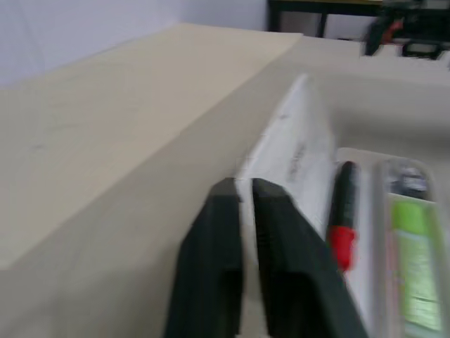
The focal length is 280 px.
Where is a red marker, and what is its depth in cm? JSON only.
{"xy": [342, 234], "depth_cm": 20.1}
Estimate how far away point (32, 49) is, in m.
0.575
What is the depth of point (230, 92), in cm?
46.4
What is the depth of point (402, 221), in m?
0.220
